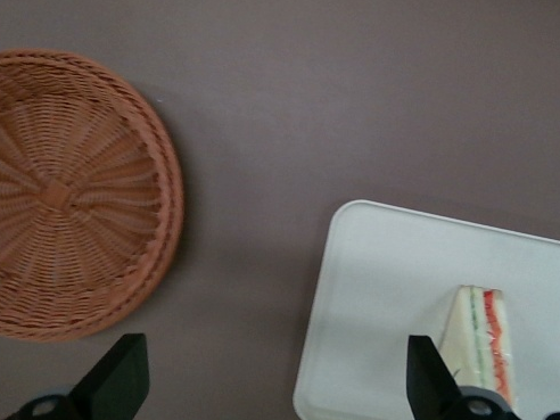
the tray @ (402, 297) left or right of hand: Right.
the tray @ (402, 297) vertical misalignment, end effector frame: 0.11 metres down.
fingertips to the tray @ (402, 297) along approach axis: 0.32 metres.
